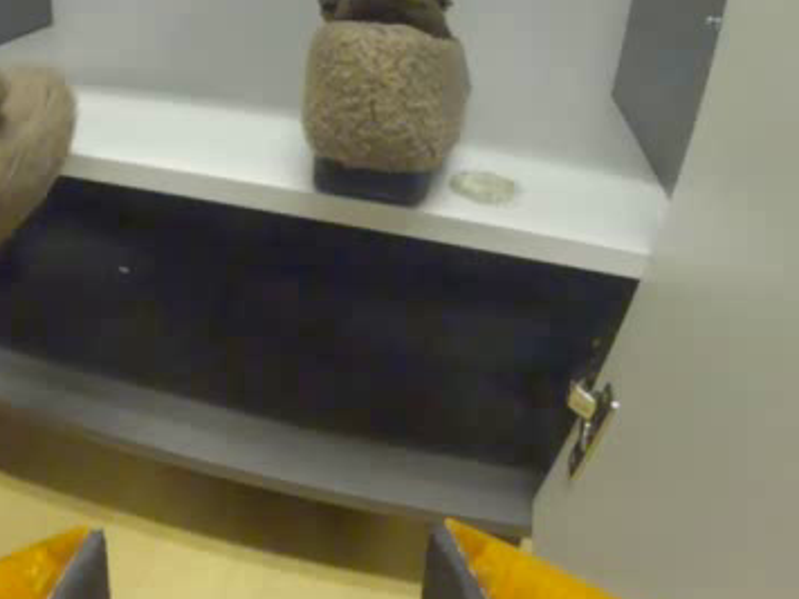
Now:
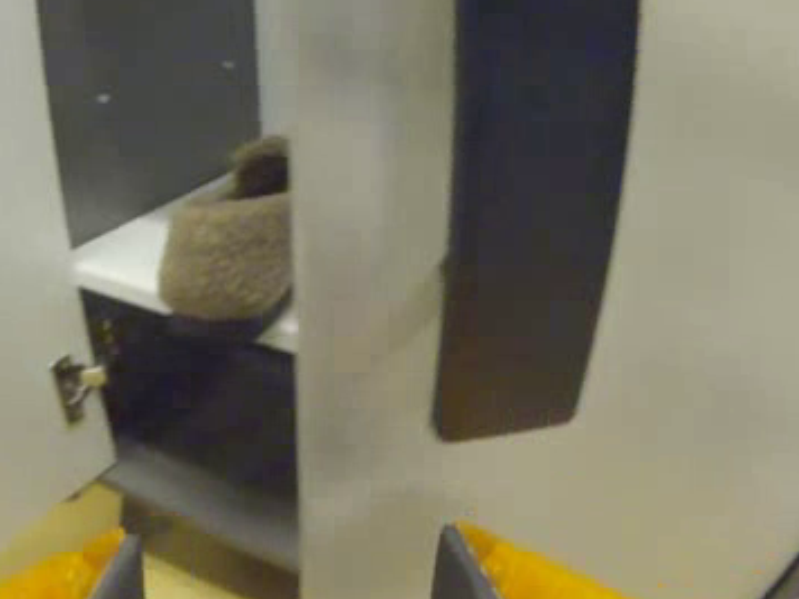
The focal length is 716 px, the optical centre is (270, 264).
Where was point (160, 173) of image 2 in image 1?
out of view
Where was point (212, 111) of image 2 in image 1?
out of view
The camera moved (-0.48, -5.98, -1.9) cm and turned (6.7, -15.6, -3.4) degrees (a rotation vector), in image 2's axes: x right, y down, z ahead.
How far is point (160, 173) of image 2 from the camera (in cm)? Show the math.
Same point in image 1: out of view, so can't triangulate
Estimated depth ≈ 56.2 cm
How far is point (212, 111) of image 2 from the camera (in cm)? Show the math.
Same point in image 1: out of view, so can't triangulate
Estimated depth ≈ 60.3 cm
